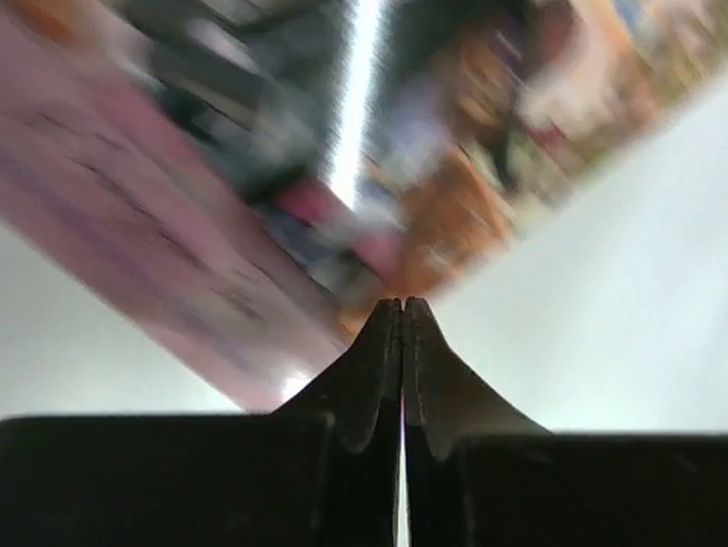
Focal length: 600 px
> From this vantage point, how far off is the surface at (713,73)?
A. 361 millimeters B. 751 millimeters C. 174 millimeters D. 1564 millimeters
C.
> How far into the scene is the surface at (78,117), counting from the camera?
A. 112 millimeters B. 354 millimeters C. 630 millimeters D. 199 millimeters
A.
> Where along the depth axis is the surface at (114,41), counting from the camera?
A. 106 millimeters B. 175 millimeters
A.
